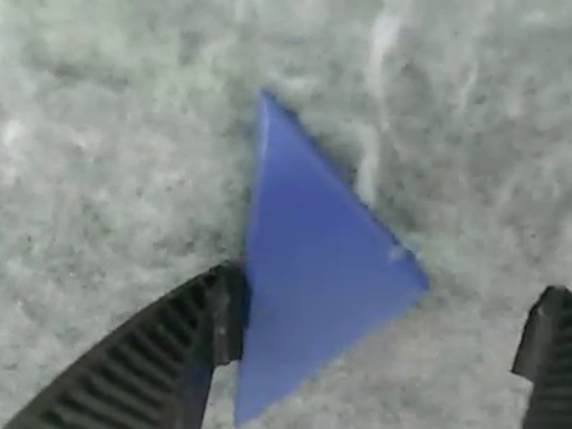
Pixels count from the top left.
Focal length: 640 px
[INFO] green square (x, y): not in the image
[INFO] lens-to-spot at (449, 248) distance: 12.5 cm
[INFO] depth of the spot at (159, 31): 10.5 cm
[INFO] the blue triangle @ (313, 255) range from camera: 11.7 cm
